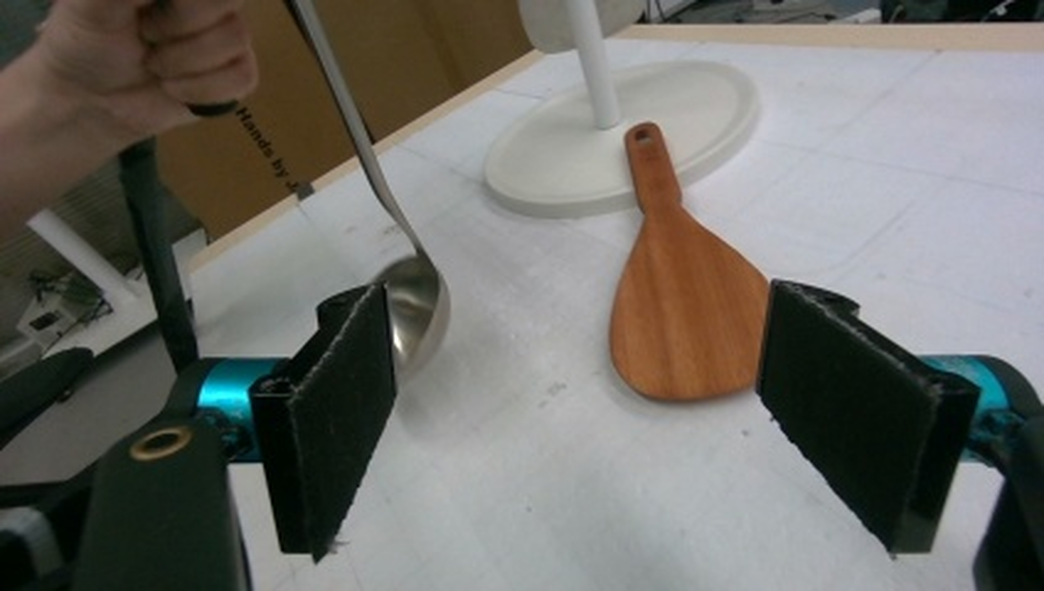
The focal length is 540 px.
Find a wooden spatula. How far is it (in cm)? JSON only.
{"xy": [685, 326], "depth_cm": 23.3}
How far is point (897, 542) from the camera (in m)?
0.069
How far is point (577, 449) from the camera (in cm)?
21.8
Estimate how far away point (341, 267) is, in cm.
41.1
